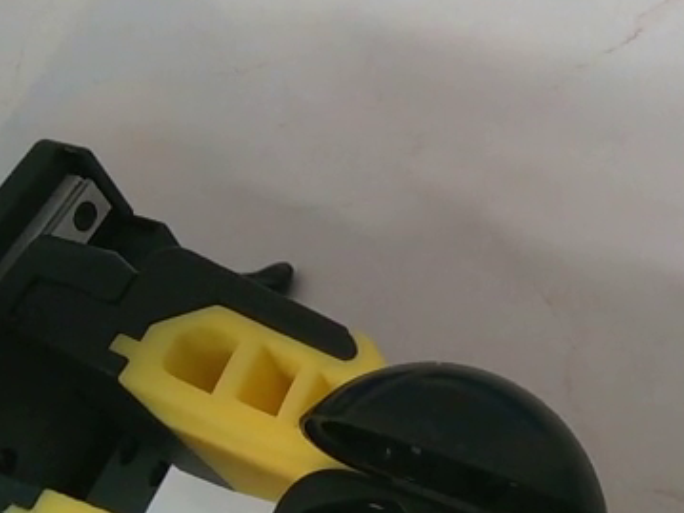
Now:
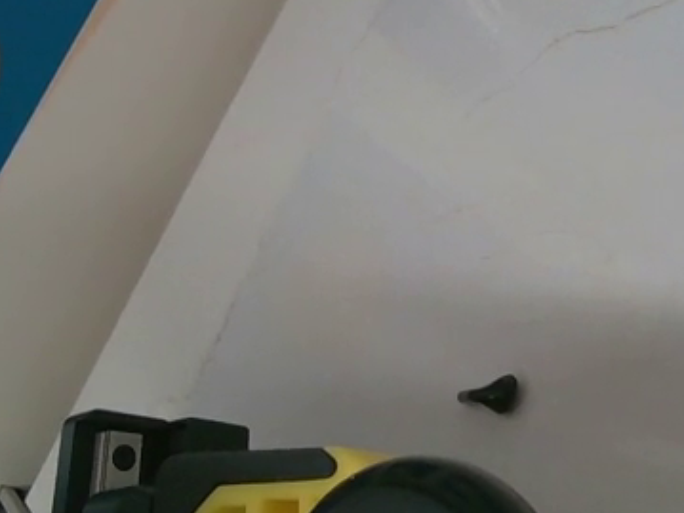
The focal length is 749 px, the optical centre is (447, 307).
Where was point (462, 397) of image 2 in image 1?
hidden
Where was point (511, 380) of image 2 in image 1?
[287, 268]
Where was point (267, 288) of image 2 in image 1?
[20, 123]
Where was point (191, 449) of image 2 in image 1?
moved
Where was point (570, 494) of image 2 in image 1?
hidden
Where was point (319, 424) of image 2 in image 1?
hidden
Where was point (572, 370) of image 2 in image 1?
[357, 267]
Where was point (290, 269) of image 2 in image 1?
[51, 104]
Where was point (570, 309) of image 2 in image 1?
[366, 198]
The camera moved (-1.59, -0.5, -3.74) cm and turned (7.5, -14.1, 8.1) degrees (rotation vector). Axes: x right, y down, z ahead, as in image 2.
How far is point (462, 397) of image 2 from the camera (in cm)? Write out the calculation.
In image 1: hidden, so can't triangulate
Depth ≈ 32.4 cm
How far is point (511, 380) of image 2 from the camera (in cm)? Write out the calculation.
In image 1: (287, 268)
Lens distortion: small
With the camera's turn undone = (287, 268) rotated by (-7.5, 14.1, -8.1) degrees = (476, 376)
Shift in x = 476 - 511 = -35 px
Pixels from centre = 476 - 447 = 29 px
Depth = (focal length * move right - pixels from centre * move ahead) / shift = (749 * (-1.59) - 29 * (-3.74)) / (-35) = (-1190.91 - (-108.46)) / (-35) = -1082.45 / (-35) = 30.9 cm
